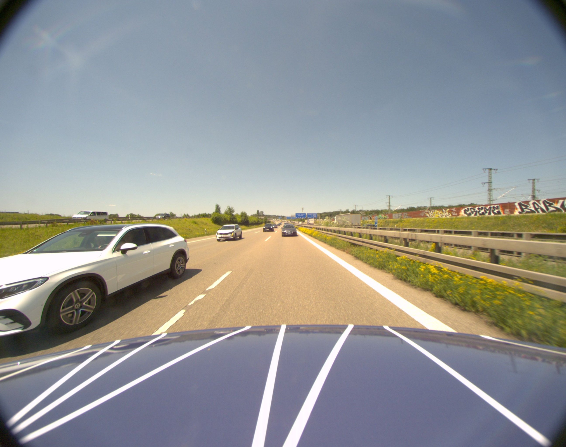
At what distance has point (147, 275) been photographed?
15.1 feet

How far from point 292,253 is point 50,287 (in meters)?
8.73

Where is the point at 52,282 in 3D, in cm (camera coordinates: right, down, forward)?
(-334, 82, 286)

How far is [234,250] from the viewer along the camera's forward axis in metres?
12.8

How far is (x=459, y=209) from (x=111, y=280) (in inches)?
2260

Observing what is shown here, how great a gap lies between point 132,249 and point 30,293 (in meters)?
2.21

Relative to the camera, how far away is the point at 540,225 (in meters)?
26.4

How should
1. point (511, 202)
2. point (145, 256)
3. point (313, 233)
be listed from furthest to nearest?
1. point (511, 202)
2. point (313, 233)
3. point (145, 256)

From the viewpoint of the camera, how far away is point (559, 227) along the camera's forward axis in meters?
24.3

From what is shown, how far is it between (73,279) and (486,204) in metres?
54.0

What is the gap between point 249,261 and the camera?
9.06 m

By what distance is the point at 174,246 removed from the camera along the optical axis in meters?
5.89

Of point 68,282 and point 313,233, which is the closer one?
point 68,282

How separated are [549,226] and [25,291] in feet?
140

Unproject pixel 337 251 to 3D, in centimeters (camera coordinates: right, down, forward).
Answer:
(295, 143, 1094)

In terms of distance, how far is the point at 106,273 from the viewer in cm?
356

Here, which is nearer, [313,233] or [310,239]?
[310,239]

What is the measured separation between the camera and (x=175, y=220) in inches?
1747

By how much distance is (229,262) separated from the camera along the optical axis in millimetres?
8748

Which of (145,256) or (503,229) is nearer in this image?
(145,256)

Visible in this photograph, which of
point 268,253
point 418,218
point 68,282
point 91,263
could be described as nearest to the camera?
point 68,282

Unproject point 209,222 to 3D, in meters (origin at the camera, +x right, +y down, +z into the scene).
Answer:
(-22.76, -1.00, 60.26)

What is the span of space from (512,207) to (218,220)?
6827 cm
